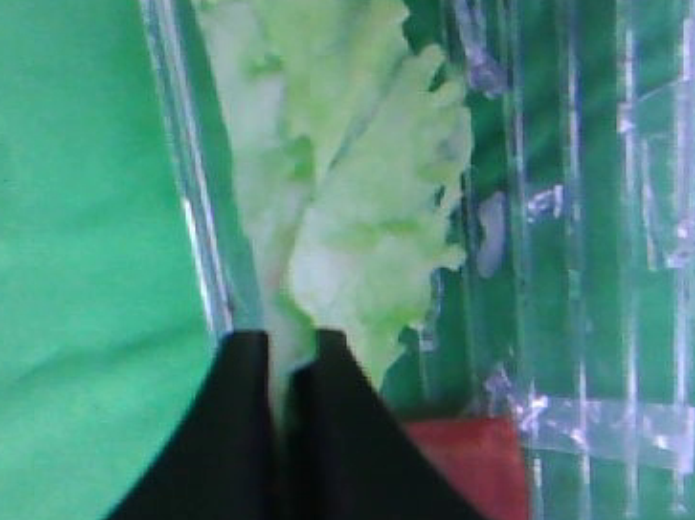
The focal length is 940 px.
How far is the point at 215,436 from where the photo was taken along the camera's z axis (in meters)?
0.092

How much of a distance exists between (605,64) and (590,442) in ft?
0.298

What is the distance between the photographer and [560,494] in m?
0.237

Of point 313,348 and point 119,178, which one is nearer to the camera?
point 313,348

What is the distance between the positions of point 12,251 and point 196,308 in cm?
4.2

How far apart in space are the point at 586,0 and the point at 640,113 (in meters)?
0.027

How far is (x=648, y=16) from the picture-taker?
0.607 ft

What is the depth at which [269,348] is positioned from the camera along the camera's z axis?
11.1 cm

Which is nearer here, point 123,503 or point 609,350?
point 123,503

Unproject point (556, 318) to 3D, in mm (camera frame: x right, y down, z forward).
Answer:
(46, 12, 215)

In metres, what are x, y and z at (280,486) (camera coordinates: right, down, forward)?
(-0.008, 0.025, 0.108)

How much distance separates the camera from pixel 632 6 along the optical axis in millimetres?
184

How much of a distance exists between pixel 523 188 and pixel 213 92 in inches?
2.66

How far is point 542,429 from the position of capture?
0.749 ft

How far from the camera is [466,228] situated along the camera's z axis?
204 millimetres

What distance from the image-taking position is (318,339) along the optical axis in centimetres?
11.4

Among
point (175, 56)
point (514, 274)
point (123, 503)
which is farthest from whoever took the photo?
point (514, 274)

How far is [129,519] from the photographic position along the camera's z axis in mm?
79

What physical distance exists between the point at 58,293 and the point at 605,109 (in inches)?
4.81

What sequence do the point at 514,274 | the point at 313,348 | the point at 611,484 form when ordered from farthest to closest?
the point at 611,484 > the point at 514,274 > the point at 313,348

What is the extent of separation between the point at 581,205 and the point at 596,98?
2.4 cm

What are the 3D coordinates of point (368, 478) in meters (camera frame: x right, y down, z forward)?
(0.002, 0.019, 0.086)

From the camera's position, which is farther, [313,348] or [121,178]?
[121,178]
